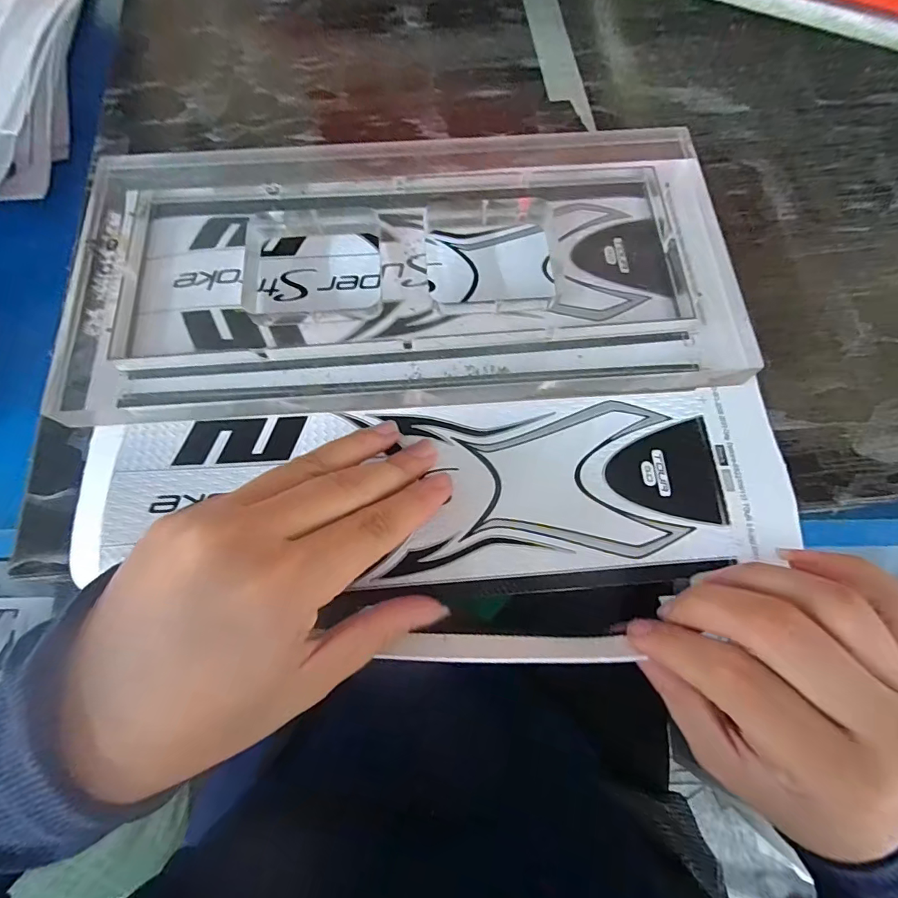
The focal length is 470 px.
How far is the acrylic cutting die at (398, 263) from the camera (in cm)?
24.3
